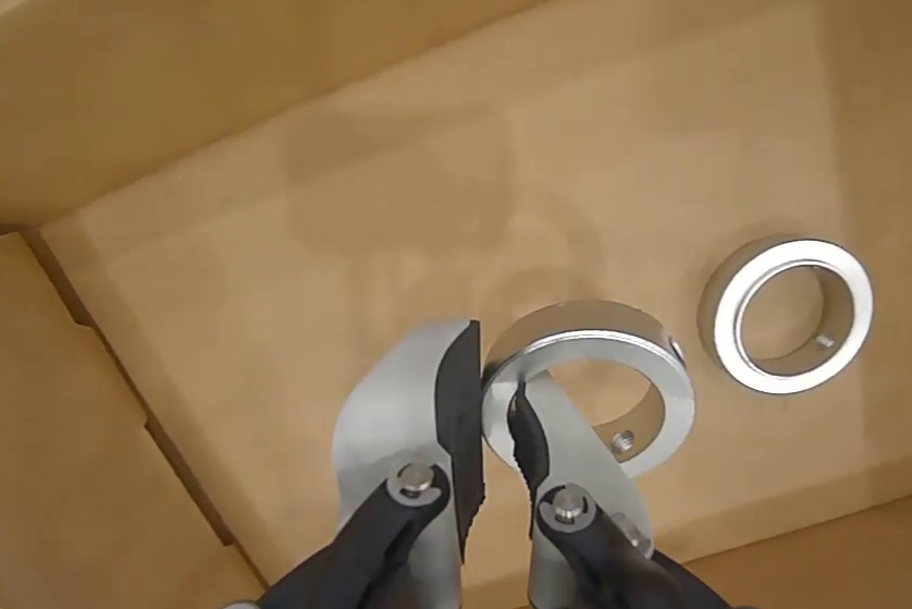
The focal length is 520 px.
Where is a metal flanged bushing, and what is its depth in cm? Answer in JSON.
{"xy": [848, 303], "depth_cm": 16.0}
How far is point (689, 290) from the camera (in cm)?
16.9
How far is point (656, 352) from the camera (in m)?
0.11
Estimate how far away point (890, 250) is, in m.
0.16
